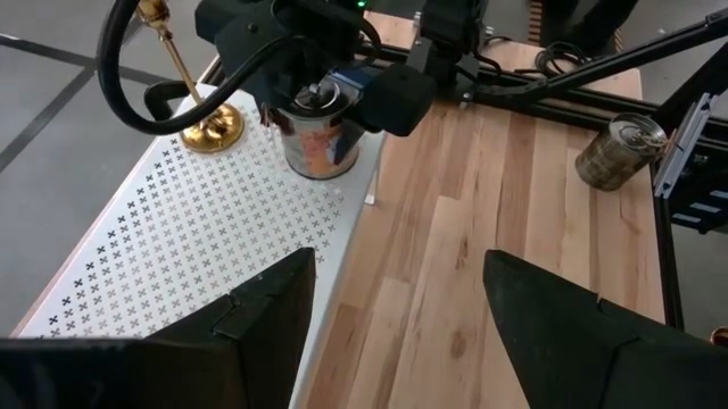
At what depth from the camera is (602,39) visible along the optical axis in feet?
6.153

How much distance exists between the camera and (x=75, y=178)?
1.533 meters

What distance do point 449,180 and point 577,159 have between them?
0.213 m

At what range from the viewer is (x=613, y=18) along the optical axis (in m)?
1.888

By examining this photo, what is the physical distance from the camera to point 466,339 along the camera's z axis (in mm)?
452

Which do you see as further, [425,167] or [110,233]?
[425,167]

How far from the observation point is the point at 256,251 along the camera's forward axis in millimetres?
334

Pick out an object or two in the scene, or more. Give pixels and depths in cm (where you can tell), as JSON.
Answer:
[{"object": "gold stick", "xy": [211, 126]}, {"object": "squat silver-grey cylinder", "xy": [320, 142], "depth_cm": 32.0}]

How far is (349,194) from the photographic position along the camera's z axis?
366 mm

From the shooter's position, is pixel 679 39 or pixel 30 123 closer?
pixel 679 39

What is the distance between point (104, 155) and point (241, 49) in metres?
1.755

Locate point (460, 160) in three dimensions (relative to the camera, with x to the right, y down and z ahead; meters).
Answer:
(0.148, -0.074, 0.582)

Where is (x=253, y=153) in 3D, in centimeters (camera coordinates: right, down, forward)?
(-11.9, -5.7, 38.7)

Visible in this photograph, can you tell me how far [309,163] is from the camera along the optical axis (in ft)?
1.139

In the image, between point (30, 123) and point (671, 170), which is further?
point (30, 123)

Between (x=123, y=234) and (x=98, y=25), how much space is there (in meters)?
2.352

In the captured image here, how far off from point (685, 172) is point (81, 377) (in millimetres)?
833

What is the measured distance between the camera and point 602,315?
0.216 ft
